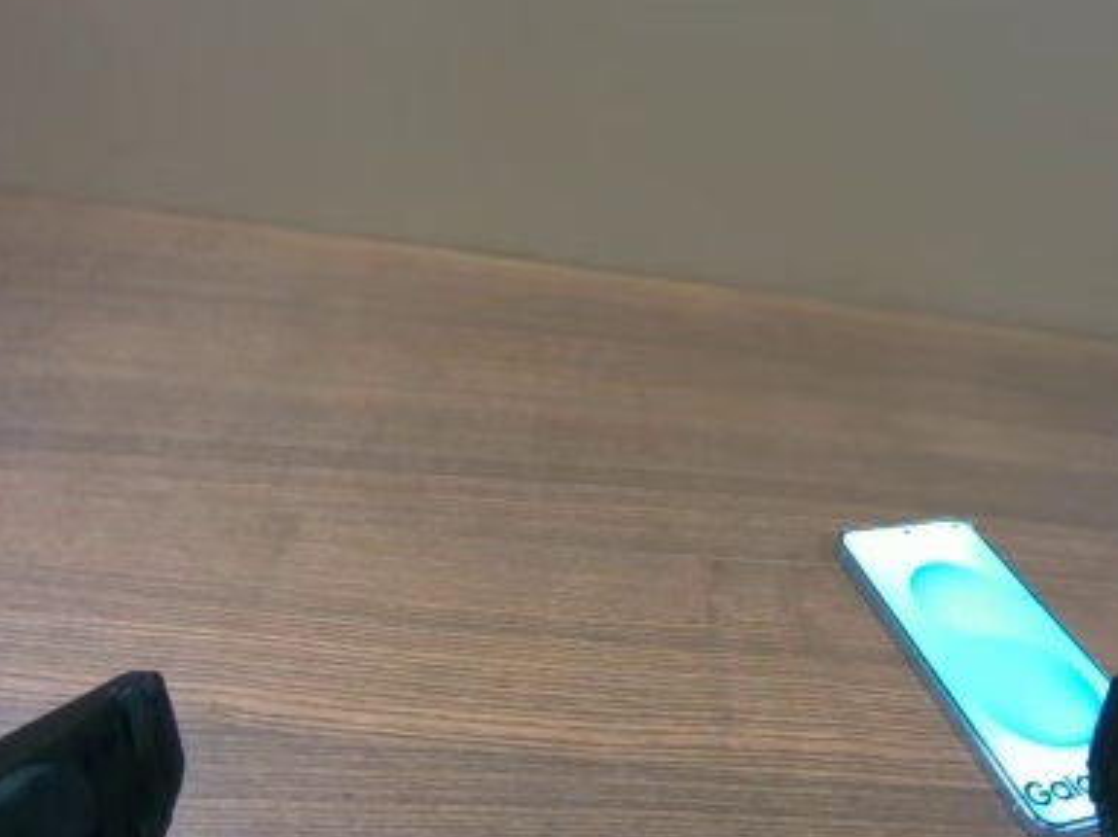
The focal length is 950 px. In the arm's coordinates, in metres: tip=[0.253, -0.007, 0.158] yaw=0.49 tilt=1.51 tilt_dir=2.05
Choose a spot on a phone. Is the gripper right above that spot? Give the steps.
Phone: pixel (1011, 675)
Going straight down, the gripper lands: below the image
Gap right in the image ~ 0.164 m
Gap up in the image ~ 0.184 m
Image right, in the arm's axes = (cos(yaw), sin(yaw)) = (cos(0.49), sin(0.49)) = (0.882, 0.471)
Image up, in the arm's axes = (-sin(yaw), cos(yaw)) = (-0.471, 0.882)
Move = gap right * image right + gap up * image up = 0.164 * (0.882, 0.471) + 0.184 * (-0.471, 0.882) = (0.058, 0.240) m
Goal = tip + move = (0.253, -0.007) + (0.058, 0.240) = (0.311, 0.233) m
Length of the move = sqrt(0.058**2 + 0.240**2) = 0.247 m
Lined up (within 0.02 m)? 0.247 >= 0.02, so no
